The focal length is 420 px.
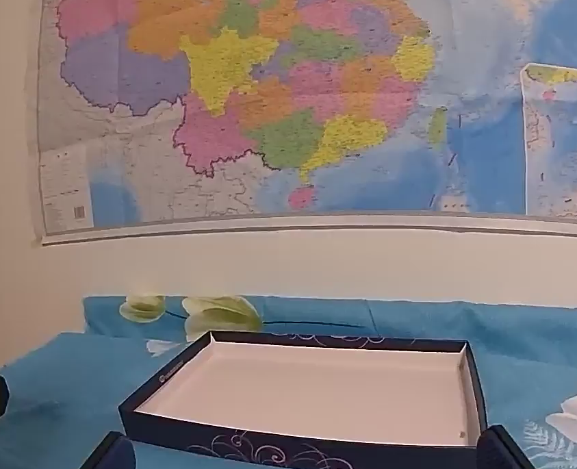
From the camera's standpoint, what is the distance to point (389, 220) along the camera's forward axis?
0.502 m

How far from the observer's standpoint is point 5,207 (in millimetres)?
719

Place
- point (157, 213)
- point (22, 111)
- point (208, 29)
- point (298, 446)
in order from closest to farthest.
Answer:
point (298, 446), point (208, 29), point (157, 213), point (22, 111)

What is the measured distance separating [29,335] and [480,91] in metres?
0.908

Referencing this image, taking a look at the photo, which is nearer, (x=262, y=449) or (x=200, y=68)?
(x=262, y=449)

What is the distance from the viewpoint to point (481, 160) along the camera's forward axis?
17.98 inches

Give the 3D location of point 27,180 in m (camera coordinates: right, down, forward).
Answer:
(-0.491, -0.125, 0.686)

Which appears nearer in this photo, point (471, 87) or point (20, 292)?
point (471, 87)

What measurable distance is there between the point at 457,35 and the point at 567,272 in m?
0.317

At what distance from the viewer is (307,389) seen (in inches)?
15.17

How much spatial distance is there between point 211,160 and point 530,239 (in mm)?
422

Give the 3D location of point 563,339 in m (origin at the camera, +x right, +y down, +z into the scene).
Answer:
(0.334, 0.113, 0.418)

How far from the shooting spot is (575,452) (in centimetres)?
23.6

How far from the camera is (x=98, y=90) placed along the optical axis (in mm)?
607

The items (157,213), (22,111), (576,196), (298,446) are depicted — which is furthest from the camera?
(22,111)

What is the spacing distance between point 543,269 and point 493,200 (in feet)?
0.345

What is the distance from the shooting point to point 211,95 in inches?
21.59

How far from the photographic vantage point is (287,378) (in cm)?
40.9

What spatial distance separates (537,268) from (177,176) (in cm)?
49.3

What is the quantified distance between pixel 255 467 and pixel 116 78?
1.920 feet

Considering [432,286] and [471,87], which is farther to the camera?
[432,286]

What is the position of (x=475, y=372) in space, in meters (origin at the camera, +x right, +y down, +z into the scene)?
(0.168, 0.118, 0.334)

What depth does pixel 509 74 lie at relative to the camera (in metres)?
0.429
